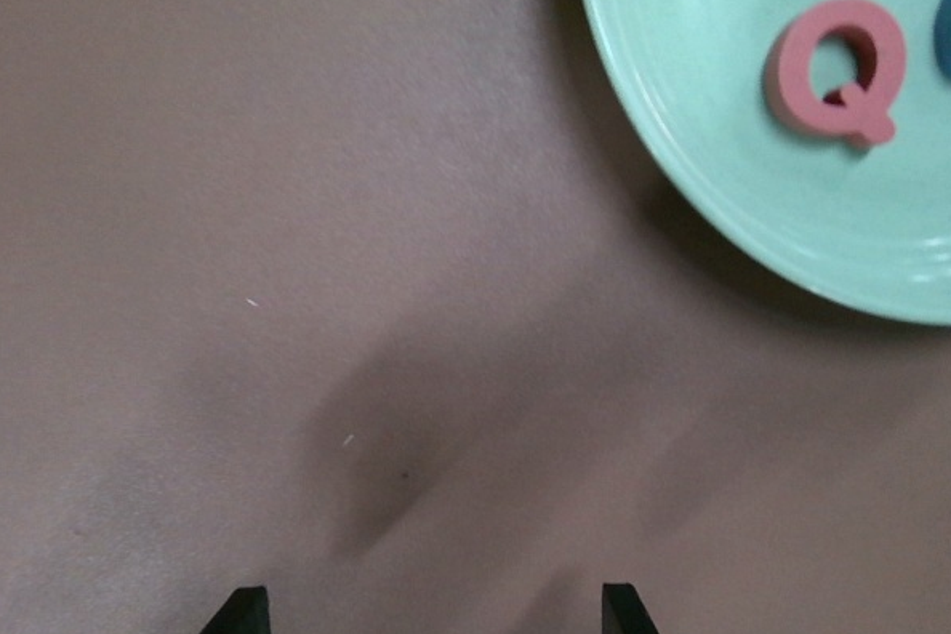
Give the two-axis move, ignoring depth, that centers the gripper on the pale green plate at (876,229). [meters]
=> Right: 0.120 metres, up: 0.098 metres.
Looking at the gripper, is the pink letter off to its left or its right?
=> Right.
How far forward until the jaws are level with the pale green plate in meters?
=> Approximately 0.014 metres.
